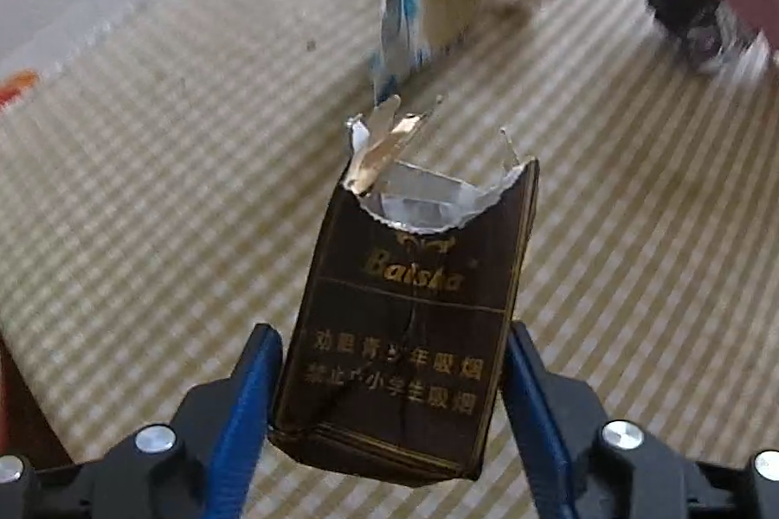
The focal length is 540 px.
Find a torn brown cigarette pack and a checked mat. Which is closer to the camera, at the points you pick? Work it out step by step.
Torn brown cigarette pack: at (403, 315), depth ≈ 11.0 cm
Checked mat: at (221, 212), depth ≈ 21.4 cm
Compare the depths: 11.0 < 21.4
Closer: torn brown cigarette pack
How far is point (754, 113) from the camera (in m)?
0.24
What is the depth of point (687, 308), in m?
0.19
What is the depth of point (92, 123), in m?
0.24
